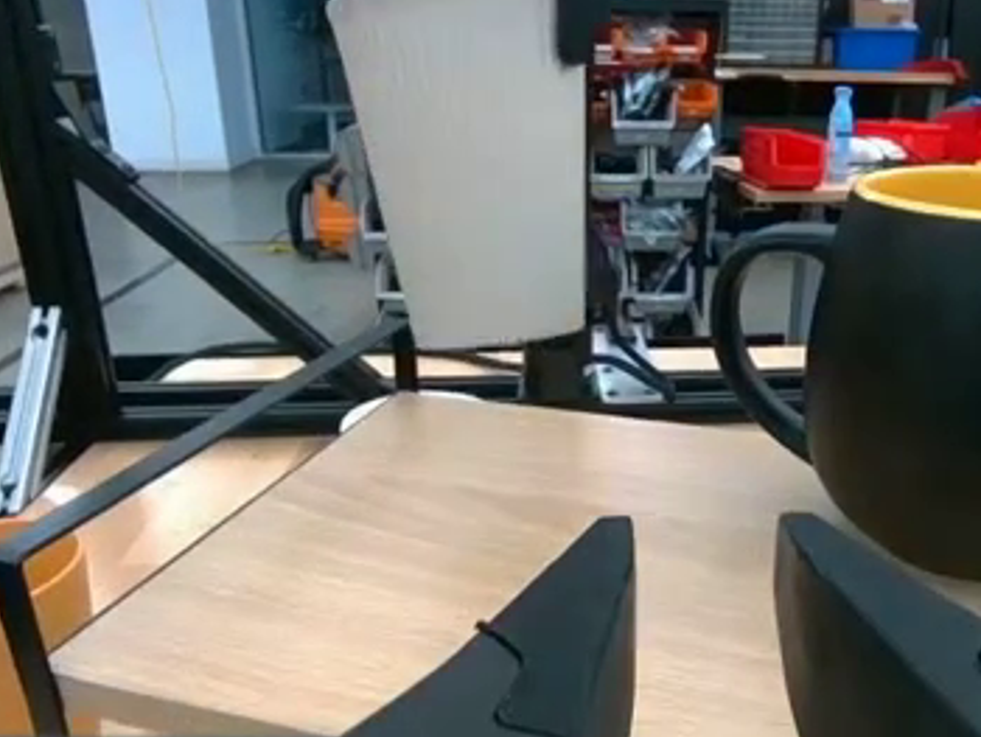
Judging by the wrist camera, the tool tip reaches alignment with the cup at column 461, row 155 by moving up.
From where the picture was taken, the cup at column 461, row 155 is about 11 inches away.
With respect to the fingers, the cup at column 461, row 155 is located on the left.
